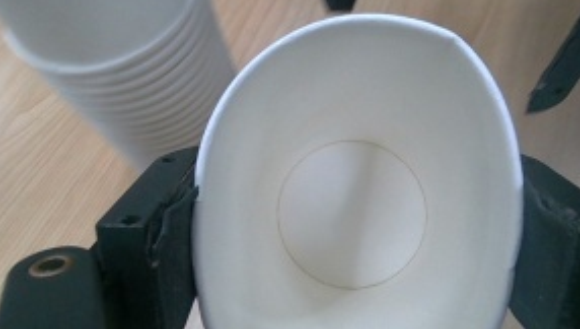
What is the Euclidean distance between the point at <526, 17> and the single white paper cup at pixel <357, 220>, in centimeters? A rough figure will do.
21 cm

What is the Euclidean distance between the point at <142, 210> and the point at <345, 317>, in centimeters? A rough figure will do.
6 cm

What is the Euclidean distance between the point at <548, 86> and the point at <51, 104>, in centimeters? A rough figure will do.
26 cm

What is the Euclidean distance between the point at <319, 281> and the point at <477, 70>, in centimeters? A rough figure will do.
7 cm

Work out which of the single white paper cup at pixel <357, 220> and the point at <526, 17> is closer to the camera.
the single white paper cup at pixel <357, 220>

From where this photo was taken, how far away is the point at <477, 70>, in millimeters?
90 mm

